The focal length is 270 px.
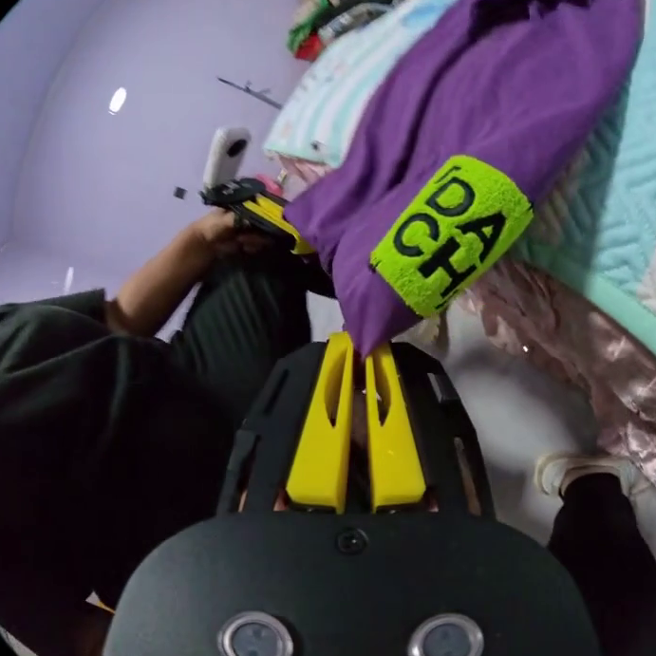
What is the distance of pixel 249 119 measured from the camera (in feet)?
6.770

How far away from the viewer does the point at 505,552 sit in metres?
0.035

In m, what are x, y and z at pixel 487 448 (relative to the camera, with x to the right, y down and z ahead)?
(0.413, 0.316, 0.577)

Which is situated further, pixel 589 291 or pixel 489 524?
pixel 589 291

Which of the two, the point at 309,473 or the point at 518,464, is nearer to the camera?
the point at 309,473

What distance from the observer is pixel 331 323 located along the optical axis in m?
1.217

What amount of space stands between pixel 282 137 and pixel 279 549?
2.893 ft

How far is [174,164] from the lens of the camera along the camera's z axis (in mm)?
2089

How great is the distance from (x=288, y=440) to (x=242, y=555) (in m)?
0.034

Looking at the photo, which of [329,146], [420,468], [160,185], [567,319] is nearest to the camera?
[420,468]

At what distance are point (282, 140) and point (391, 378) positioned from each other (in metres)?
0.818

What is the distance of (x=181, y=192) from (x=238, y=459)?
116.99 inches

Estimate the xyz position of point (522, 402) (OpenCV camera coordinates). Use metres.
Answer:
(0.481, 0.185, 0.536)

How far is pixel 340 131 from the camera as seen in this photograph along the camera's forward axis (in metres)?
0.375

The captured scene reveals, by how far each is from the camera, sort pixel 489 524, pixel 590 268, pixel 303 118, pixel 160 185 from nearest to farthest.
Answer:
1. pixel 489 524
2. pixel 590 268
3. pixel 303 118
4. pixel 160 185

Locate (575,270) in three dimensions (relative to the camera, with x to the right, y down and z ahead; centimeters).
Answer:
(15.3, -3.9, 12.0)

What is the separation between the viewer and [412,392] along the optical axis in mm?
85

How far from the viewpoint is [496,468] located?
1.782ft

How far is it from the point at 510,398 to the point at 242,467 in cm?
71.1

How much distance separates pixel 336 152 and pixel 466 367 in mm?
633

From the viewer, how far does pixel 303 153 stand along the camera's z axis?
52.9cm

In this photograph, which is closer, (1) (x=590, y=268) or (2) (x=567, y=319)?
(1) (x=590, y=268)

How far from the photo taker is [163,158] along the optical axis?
2012mm
